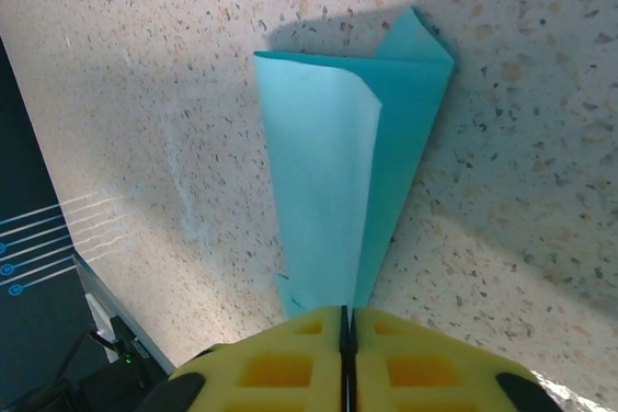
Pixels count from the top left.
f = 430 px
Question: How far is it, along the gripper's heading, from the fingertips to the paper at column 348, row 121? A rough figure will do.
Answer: 4 cm

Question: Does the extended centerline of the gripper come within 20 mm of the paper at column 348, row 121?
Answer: No

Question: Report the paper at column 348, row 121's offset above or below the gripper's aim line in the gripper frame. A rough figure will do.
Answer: 3 cm up

